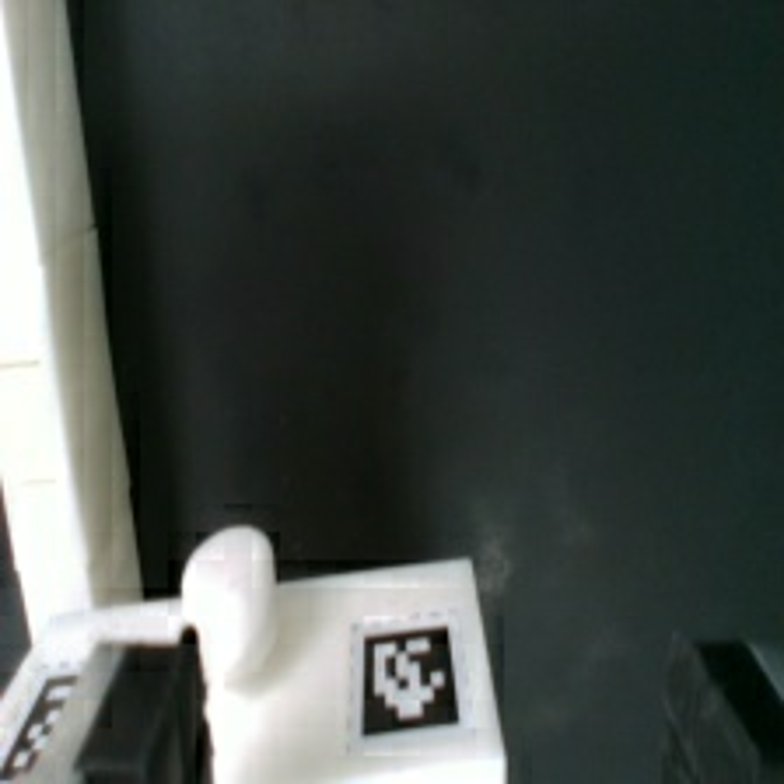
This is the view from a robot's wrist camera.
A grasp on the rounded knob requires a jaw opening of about 19 mm.
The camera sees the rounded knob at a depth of 114 mm.
